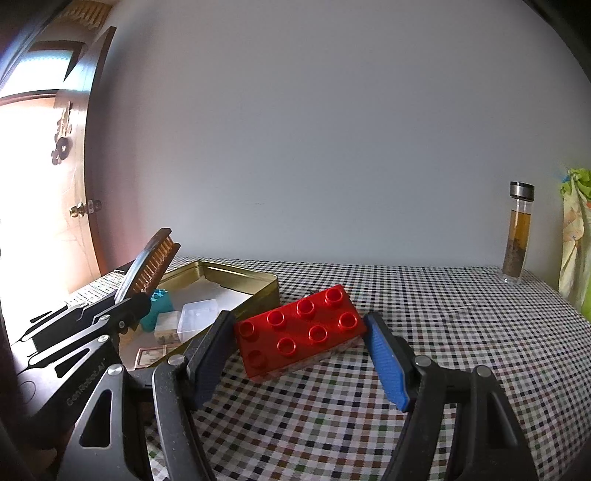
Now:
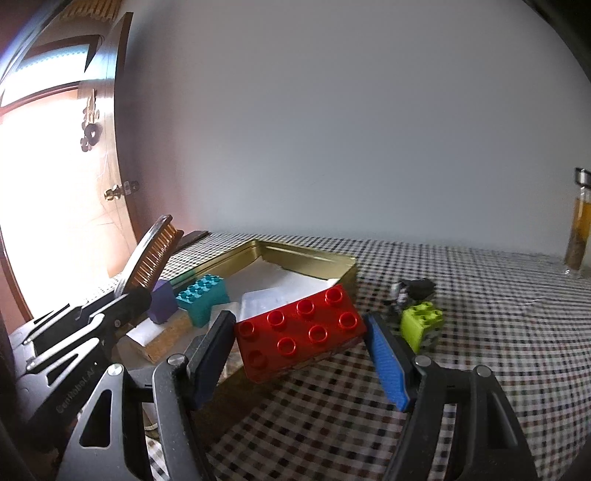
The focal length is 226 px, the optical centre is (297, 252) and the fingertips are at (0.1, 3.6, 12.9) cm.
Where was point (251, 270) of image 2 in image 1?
[195, 286]
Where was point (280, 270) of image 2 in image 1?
[219, 287]
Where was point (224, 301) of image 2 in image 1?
[168, 310]
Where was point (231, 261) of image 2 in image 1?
[178, 278]
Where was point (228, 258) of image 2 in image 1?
[175, 275]
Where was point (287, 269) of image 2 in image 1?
[224, 287]
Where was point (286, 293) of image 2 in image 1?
[220, 304]
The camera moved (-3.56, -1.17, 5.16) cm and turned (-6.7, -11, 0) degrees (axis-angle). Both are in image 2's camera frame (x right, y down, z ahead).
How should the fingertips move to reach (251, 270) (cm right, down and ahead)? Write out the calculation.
Same point in image 1: (195, 286)
Lens distortion: too large to triangulate
Estimated depth ≈ 35.4 cm
Right of the camera = (x − centre x) × depth ÷ focal length = (251 − 297) × 35.4 ÷ 226 = -7.2 cm
Down from the camera = (y − centre y) × depth ÷ focal length = (270 − 252) × 35.4 ÷ 226 = 2.8 cm
From the fingertips = (right, down, depth) − fingertips = (-7.2, 2.8, 35.4) − (0.1, 3.6, 12.9) = (-7.3, -0.8, 22.5) cm
Would the fingertips close on that exact spot? no
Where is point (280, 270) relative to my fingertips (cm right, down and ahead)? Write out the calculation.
Same point in image 1: (219, 287)
Lens distortion: too large to triangulate
Estimated depth ≈ 34.8 cm
Right of the camera = (x − centre x) × depth ÷ focal length = (280 − 297) × 34.8 ÷ 226 = -2.6 cm
Down from the camera = (y − centre y) × depth ÷ focal length = (270 − 252) × 34.8 ÷ 226 = 2.8 cm
From the fingertips = (right, down, depth) − fingertips = (-2.6, 2.8, 34.8) − (0.1, 3.6, 12.9) = (-2.7, -0.8, 21.9) cm
Would the fingertips close on that exact spot? no
